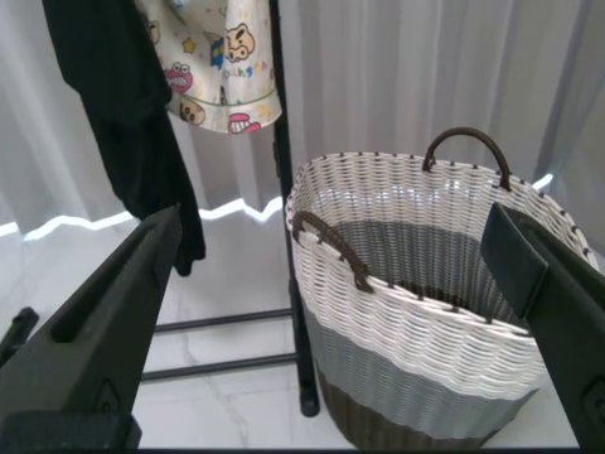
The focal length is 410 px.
Is the separation between the spot at 508,40 and the camera under 170 centimeters?
=> yep
How far is the spot at 324,286 from me, looking through this camera? I need it in centimetres.
=> 56.2
Find the depth of the spot at 23,35. I need it in centimetres.
=> 107.0
Guess how far the spot at 427,302 is from the lens. I need it in centimetres.
=> 45.3
The spot at 528,73 or the spot at 282,414, farther from camera?
=> spot at 528,73
Straight-line distance, the spot at 528,73 to the spot at 282,414? I need it in centimetres.
=> 121.1
How far does the spot at 237,187 lie from the point of view of this shot? I need it in centimetres.
=> 139.5
